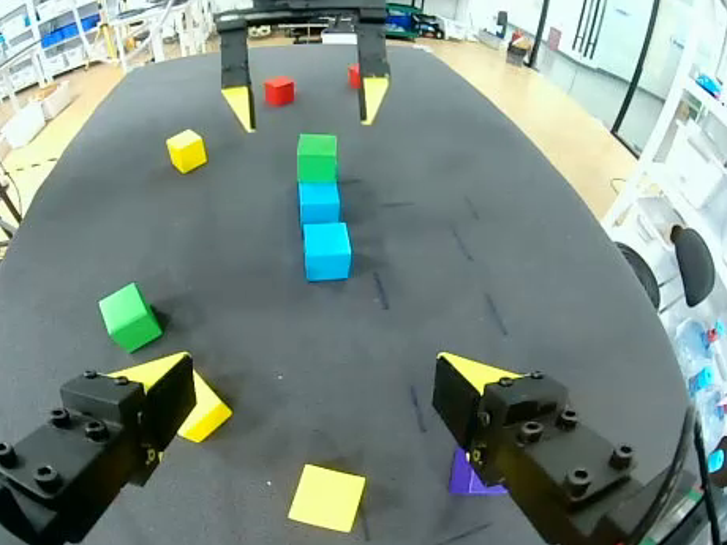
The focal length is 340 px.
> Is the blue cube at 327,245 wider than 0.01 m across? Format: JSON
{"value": true}
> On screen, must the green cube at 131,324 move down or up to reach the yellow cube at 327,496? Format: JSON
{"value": "down"}
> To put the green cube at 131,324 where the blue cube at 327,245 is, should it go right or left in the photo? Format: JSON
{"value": "right"}
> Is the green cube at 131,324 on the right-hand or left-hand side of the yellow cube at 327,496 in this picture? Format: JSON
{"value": "left"}
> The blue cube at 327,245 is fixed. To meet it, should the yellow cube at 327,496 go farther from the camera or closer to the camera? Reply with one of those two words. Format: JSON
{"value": "farther"}
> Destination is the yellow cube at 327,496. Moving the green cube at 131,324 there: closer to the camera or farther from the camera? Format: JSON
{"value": "closer"}
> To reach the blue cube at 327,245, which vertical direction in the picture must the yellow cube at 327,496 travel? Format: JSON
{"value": "up"}
